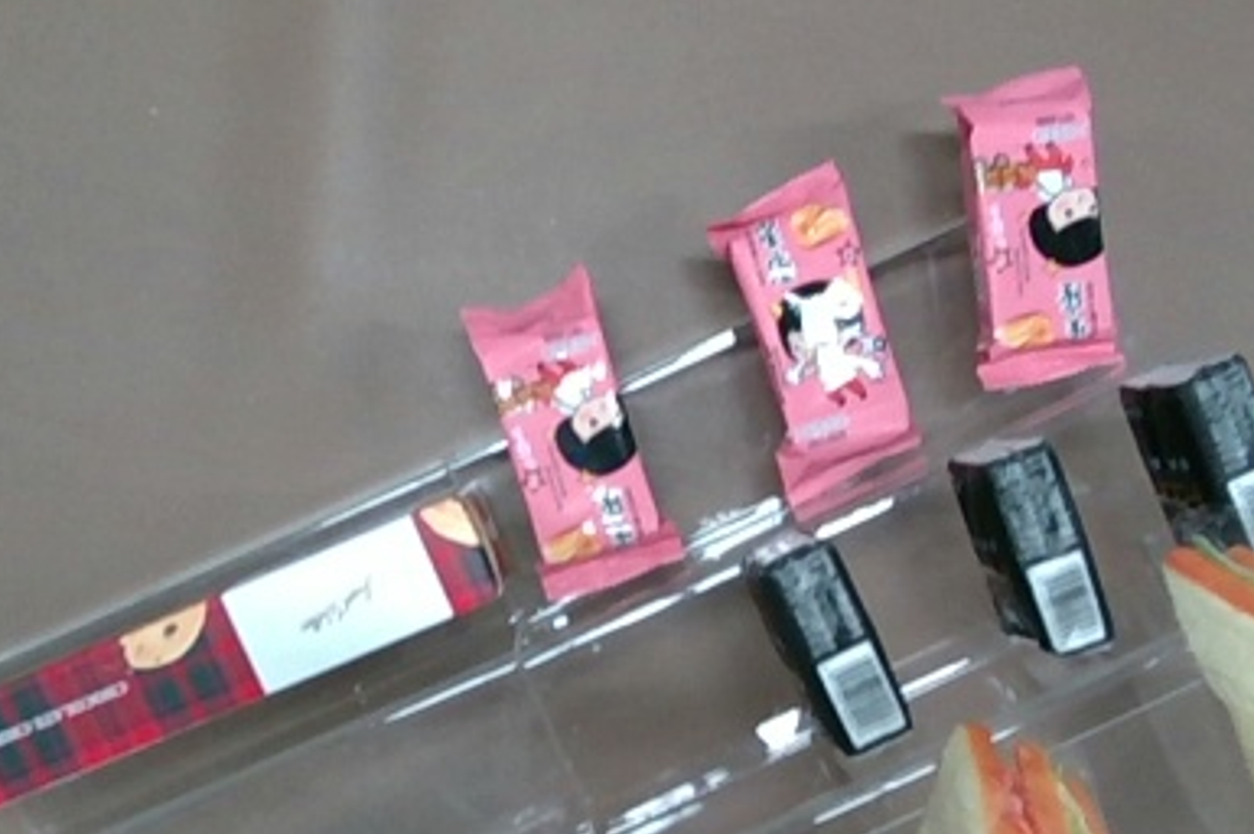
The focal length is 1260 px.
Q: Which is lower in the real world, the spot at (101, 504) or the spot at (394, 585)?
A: the spot at (101, 504)
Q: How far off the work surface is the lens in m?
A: 0.560 meters
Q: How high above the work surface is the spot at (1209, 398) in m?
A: 0.148 meters
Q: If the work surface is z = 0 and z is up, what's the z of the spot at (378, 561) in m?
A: 0.111 meters
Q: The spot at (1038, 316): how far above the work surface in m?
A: 0.068 meters
